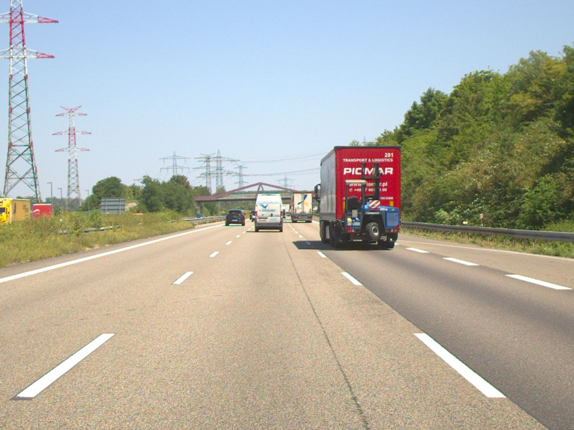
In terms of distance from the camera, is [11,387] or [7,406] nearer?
[7,406]

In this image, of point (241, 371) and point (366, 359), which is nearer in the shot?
point (241, 371)

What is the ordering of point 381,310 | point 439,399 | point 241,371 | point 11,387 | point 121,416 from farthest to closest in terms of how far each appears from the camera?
point 381,310, point 241,371, point 11,387, point 439,399, point 121,416

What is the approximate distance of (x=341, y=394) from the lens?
11.7 m

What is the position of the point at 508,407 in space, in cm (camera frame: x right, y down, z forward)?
(170, 147, 1094)

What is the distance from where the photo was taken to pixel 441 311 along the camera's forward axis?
21216 mm

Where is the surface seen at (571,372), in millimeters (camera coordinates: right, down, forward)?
(2653, 1459, 13310)

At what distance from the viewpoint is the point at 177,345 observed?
15.9 m

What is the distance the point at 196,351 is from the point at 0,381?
315 cm

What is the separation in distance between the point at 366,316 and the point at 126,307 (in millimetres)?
3948

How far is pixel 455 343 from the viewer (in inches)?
637

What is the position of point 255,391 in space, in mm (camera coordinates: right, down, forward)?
(-266, 1474, 11999)

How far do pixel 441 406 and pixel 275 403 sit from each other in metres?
1.32

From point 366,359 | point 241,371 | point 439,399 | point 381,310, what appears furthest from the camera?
point 381,310

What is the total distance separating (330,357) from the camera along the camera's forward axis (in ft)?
48.1

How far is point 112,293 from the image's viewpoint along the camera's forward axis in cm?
2545

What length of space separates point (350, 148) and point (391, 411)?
4366 cm

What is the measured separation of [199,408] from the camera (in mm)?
10883

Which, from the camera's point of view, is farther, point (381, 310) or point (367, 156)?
point (367, 156)

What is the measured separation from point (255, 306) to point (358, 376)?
931 cm

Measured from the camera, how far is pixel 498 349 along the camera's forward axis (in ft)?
51.0

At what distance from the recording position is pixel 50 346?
1579 centimetres

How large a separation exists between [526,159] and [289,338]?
59541 millimetres
